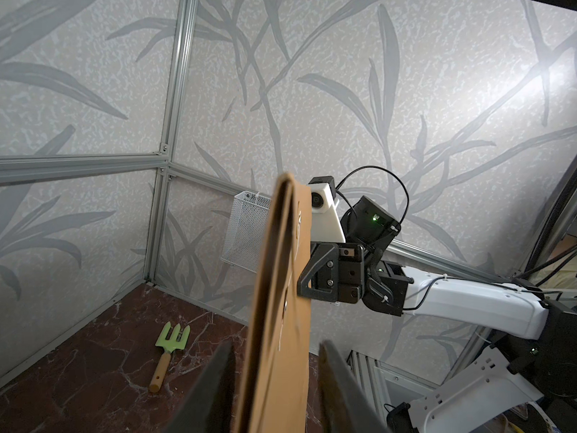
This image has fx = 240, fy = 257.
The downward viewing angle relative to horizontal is 16°.
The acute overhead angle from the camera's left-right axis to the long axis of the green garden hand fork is 82°.
